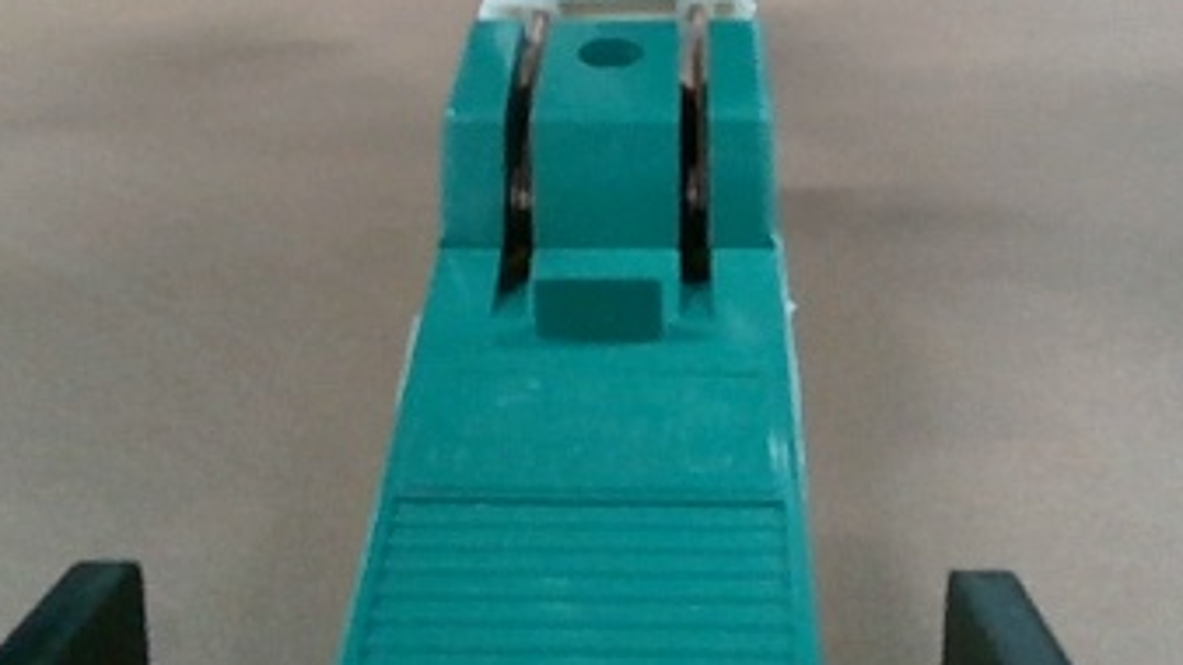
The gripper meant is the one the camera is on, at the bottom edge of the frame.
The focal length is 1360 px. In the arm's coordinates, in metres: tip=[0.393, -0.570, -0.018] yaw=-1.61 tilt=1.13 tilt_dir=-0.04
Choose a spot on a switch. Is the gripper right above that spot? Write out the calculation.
Switch: at (593, 509)
Going straight down, the gripper lands at: (545, 650)
Error right in the image ≈ 0.008 m
Error up in the image ≈ -0.016 m, ignoring height (the point only appears above the landing spot because of the viewpoint)
Image right, in the arm's axes = (cos(yaw), sin(yaw)) = (cos(-1.61), sin(-1.61)) = (-0.039, -0.999)
Image up, in the arm's axes = (-sin(yaw), cos(yaw)) = (0.999, -0.039)
Move = error right × image right + error up × image up = 0.008 × (-0.039, -0.999) + (-0.016) × (0.999, -0.039) = (-0.016, -0.007) m
Goal = tip + move = (0.393, -0.570) + (-0.016, -0.007) = (0.377, -0.577) m
Length of the move = √((-0.016)² + (-0.007)²) = 0.017 m
Lined up (within 0.02 m)? 0.017 < 0.02, so yes
